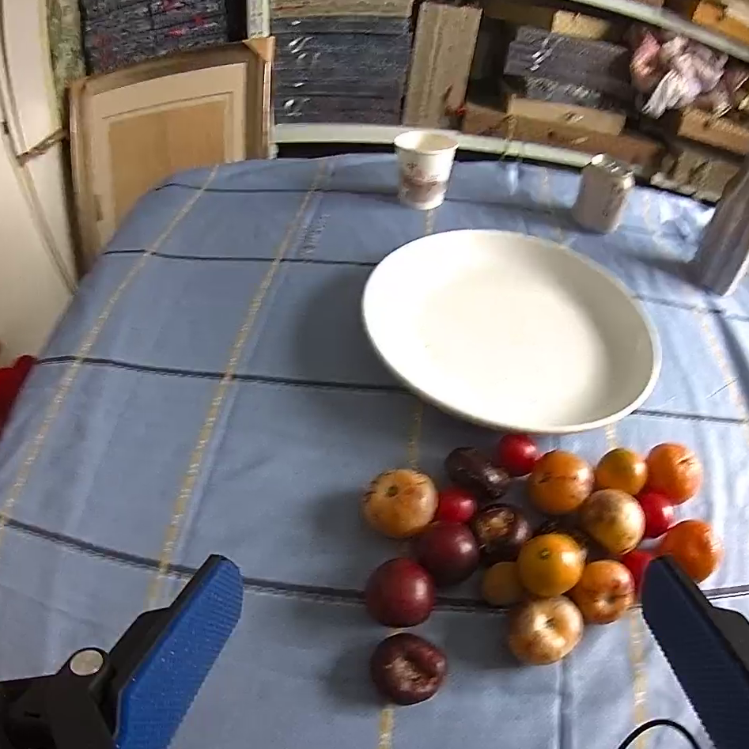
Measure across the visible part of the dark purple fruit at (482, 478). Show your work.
True size ≈ 4.3 cm
Endpoints: (449, 454), (503, 494)
Size in pixels = √((503 − 449)² + (494 − 454)²) = 67 px
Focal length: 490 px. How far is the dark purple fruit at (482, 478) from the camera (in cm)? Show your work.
Depth = focal length × true size / size in pixels = 490 × 4.3 / 67 = 31.4 cm
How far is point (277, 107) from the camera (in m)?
1.143
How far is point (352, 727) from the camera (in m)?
0.235
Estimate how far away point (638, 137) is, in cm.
122.8
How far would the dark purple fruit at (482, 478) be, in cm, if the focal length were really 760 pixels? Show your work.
Depth = focal length × true size / size in pixels = 760 × 4.3 / 67 = 48.8 cm
